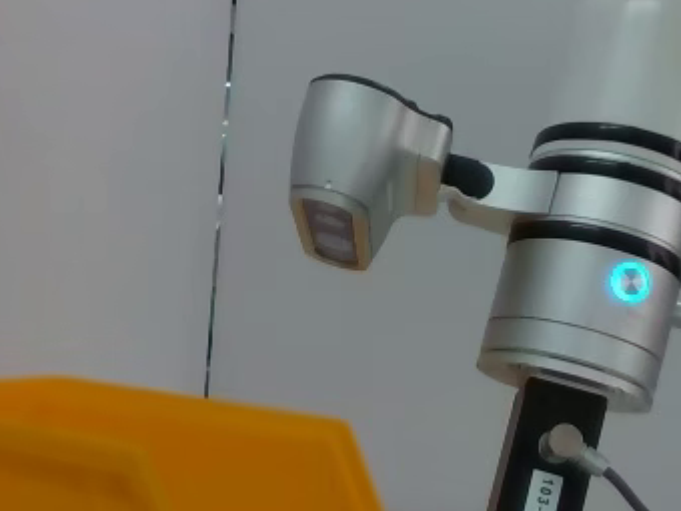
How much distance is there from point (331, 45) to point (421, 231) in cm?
15.5

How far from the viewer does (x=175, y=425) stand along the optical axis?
577 millimetres

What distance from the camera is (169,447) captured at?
577 mm

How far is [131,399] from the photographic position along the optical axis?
593mm

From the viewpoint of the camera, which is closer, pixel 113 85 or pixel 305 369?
pixel 113 85

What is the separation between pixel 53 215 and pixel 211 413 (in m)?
0.230

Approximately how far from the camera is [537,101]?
859 mm

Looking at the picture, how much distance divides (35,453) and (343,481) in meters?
0.141

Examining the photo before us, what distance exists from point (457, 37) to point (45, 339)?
14.29 inches

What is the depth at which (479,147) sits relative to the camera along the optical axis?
870 millimetres

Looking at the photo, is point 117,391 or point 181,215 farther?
point 181,215

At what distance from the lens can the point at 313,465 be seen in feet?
1.755

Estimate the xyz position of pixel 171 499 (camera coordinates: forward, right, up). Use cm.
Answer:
(57.6, -8.1, -11.7)

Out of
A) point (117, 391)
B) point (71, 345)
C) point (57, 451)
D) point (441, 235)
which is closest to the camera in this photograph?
point (57, 451)

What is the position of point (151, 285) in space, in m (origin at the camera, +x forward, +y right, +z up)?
(0.846, -0.132, -0.021)

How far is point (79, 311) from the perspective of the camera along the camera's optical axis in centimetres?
76.9

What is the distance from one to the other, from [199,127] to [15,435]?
1.547 feet

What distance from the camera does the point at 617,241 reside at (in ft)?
1.235

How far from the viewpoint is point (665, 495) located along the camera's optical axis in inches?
32.33

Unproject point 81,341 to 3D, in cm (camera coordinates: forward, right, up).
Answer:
(77.3, -16.6, -5.5)

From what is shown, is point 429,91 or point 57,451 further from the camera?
point 429,91

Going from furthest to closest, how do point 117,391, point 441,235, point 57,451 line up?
point 441,235, point 117,391, point 57,451

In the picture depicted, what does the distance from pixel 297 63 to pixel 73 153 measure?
22.5cm
